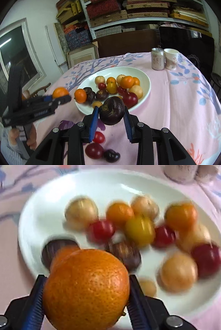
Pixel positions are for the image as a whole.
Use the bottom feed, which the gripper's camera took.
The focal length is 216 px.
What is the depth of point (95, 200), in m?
0.312
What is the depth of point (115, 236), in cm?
26.0
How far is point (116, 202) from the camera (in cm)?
26.4
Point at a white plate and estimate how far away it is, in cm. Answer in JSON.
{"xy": [33, 239], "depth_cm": 22.6}
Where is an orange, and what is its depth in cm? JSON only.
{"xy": [85, 293], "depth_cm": 8.8}
